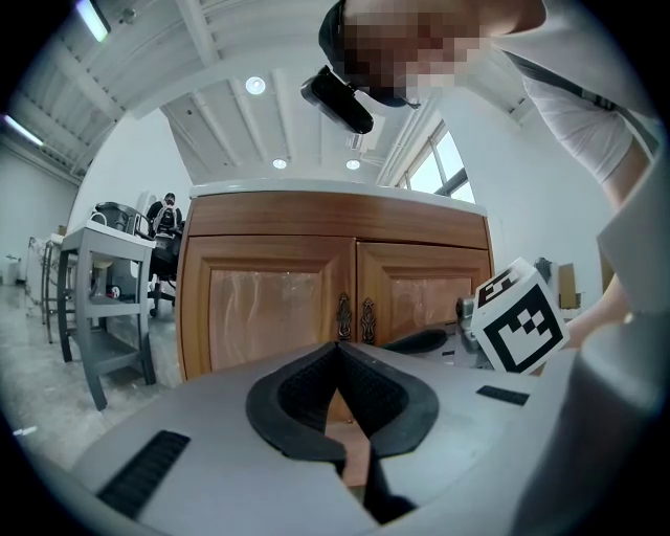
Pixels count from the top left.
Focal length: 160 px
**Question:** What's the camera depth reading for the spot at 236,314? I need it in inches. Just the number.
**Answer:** 8.4

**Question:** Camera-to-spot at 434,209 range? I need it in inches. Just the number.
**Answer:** 9.8

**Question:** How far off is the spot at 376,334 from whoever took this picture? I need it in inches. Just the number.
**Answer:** 8.6

